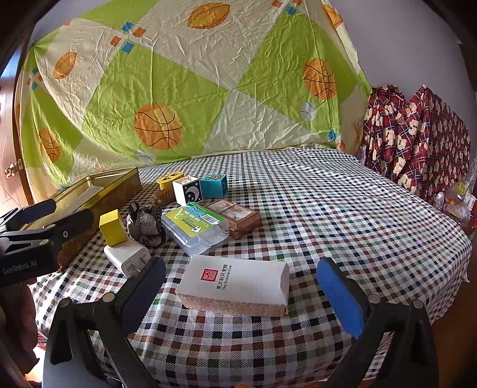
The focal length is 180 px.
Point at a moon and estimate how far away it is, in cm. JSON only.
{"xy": [188, 189], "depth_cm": 25.8}
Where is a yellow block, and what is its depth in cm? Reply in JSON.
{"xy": [113, 227], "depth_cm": 15.7}
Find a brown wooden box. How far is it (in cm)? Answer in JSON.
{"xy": [238, 218], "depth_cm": 20.7}
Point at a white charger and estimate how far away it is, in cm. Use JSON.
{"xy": [127, 257], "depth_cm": 14.8}
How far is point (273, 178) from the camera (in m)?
0.364
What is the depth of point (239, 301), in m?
0.105
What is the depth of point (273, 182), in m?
0.340
